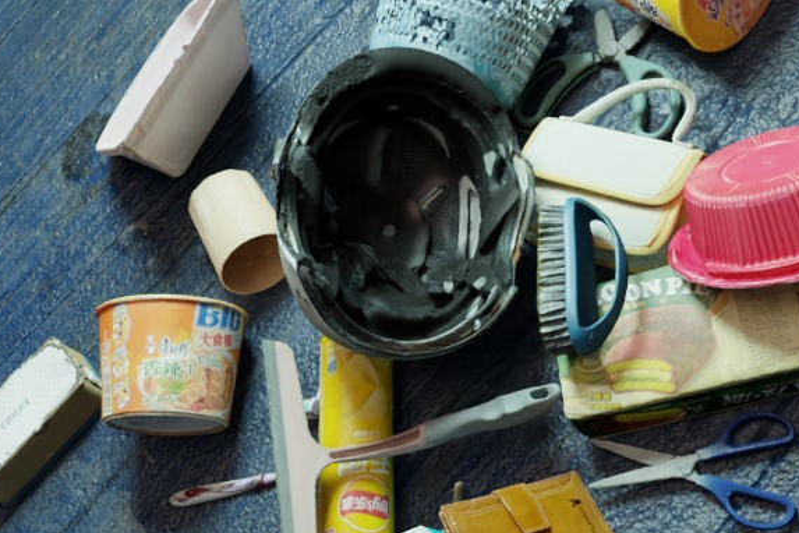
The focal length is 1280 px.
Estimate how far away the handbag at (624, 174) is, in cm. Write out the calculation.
Edge pixels: (635, 81), (635, 272)
Real size across the line of sight ≈ 17.1 cm
Size in pixels = 272 − 81 = 191 px
Depth = focal length × real size / size in pixels = 1280 × 17.1 / 191 = 114.6 cm
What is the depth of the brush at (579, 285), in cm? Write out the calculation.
Edge pixels: (580, 197), (580, 355)
Real size across the line of sight ≈ 13.0 cm
Size in pixels = 355 − 197 = 158 px
Depth = focal length × real size / size in pixels = 1280 × 13.0 / 158 = 105.3 cm
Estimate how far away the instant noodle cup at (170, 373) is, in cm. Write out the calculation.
Edge pixels: (99, 360), (239, 360)
Real size across the line of sight ≈ 13.6 cm
Size in pixels = 239 − 99 = 140 px
Depth = focal length × real size / size in pixels = 1280 × 13.6 / 140 = 124.3 cm
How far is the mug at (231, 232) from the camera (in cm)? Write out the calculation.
Edge pixels: (214, 174), (268, 288)
Real size across the line of sight ≈ 13.1 cm
Size in pixels = √((268 − 214)² + (288 − 174)²) = 126 px
Depth = focal length × real size / size in pixels = 1280 × 13.1 / 126 = 133.1 cm
